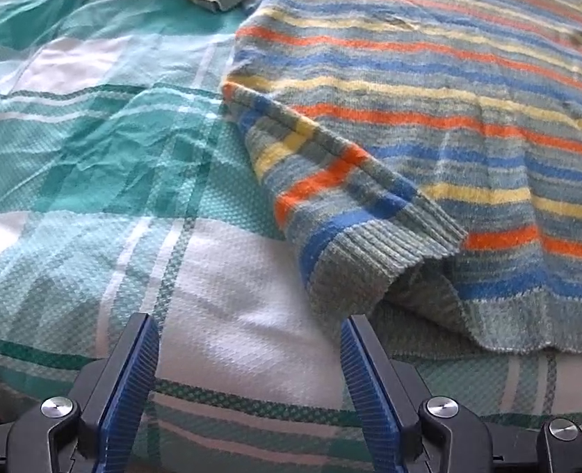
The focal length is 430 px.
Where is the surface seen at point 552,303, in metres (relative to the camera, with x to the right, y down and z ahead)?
(0.120, 0.031, 0.168)

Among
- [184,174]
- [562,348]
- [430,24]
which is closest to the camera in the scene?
[562,348]

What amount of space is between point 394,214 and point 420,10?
22.3 cm

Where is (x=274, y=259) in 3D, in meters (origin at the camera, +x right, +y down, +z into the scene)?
(-0.007, 0.010, 0.179)

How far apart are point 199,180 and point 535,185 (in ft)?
0.580

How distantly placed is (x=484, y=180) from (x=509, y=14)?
0.234m

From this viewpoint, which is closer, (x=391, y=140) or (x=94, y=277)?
(x=94, y=277)

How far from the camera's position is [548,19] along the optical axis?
331 mm

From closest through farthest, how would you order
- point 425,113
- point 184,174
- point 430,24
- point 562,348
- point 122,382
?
point 122,382 < point 562,348 < point 184,174 < point 425,113 < point 430,24

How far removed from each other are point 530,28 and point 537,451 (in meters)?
0.371

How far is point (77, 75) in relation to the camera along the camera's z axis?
25.6cm

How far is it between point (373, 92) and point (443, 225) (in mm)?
105

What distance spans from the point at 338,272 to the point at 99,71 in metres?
0.218

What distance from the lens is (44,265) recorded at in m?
0.168

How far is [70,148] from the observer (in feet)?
0.718

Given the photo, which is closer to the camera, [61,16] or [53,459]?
[53,459]

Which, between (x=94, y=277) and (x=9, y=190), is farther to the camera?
(x=9, y=190)

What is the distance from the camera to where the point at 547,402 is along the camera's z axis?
15.6cm

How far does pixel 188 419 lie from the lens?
0.508 ft

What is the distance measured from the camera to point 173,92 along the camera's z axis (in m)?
0.239

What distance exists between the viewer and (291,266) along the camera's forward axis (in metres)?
0.178

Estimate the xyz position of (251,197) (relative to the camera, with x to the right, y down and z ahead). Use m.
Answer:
(-0.018, -0.018, 0.197)

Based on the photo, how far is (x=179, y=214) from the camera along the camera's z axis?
19.0 centimetres
